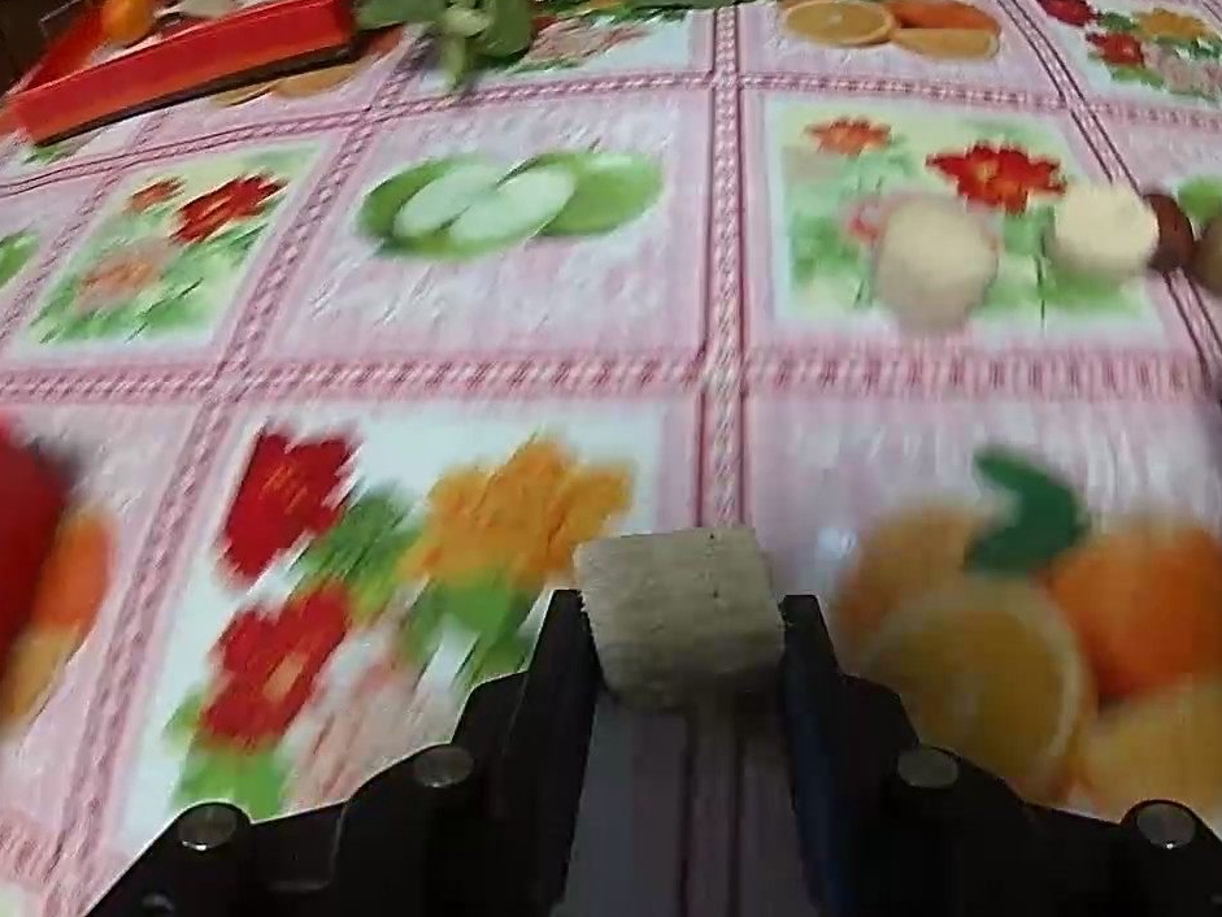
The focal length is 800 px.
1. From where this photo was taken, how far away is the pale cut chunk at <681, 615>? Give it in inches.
About 4.2 inches from the camera.
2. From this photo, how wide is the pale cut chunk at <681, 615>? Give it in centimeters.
Best guess: 2.6 centimeters.
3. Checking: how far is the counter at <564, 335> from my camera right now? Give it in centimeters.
Roughly 17.6 centimeters.
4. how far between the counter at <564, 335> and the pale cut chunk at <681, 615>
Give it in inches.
Just about 3.4 inches.
